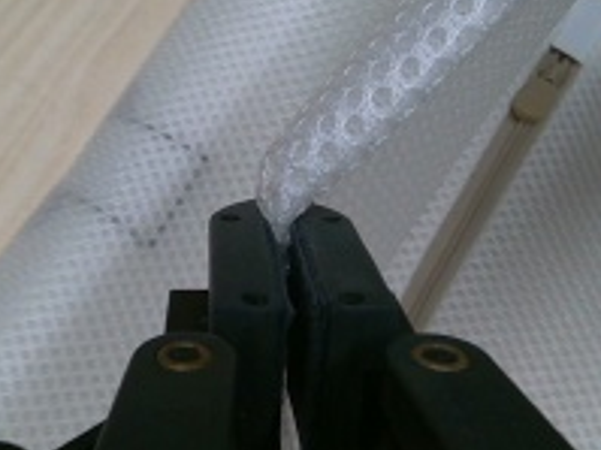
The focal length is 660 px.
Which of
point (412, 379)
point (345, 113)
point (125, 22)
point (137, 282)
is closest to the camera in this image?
point (412, 379)

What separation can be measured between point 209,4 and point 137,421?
19.8 cm

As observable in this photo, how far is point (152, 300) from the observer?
20.3 cm

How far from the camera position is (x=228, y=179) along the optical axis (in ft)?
0.710

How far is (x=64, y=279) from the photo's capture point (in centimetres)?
20.0

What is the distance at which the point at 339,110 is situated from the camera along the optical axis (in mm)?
101

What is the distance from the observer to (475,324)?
213mm

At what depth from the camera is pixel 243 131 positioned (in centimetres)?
22.2

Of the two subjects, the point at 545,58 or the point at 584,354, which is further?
the point at 545,58

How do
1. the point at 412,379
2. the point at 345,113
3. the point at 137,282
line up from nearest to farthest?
the point at 412,379
the point at 345,113
the point at 137,282

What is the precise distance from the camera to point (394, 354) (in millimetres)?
75

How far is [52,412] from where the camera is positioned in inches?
7.47

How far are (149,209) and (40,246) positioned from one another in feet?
0.120

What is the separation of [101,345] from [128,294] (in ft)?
0.059

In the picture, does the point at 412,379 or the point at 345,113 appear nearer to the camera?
the point at 412,379

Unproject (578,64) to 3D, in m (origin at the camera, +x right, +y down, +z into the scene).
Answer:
(0.096, -0.056, 0.244)

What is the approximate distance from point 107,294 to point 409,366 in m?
0.147

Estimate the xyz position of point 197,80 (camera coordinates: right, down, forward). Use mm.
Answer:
(-36, -50, 225)

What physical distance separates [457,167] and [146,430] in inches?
7.03

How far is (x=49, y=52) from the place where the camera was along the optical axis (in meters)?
0.223

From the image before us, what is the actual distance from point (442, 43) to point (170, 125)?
13.4cm

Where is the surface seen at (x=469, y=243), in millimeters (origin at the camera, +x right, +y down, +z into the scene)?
(54, 6, 218)

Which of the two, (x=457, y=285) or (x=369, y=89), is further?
(x=457, y=285)
